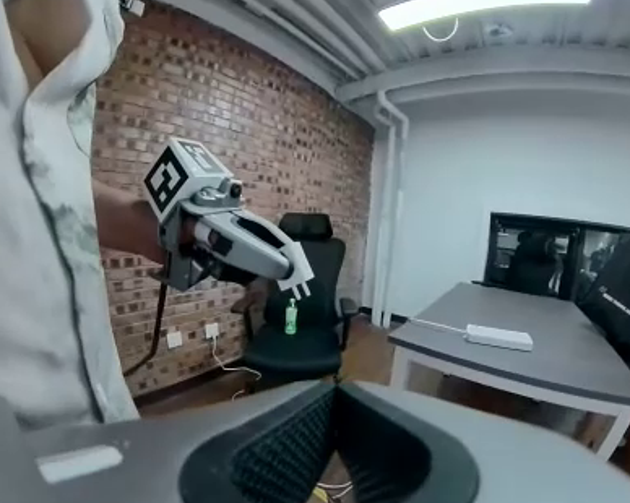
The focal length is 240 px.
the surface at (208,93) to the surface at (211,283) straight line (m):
1.1
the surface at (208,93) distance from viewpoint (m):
1.3
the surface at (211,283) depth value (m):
1.4
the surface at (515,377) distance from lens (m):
0.5
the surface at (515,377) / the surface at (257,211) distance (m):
1.6
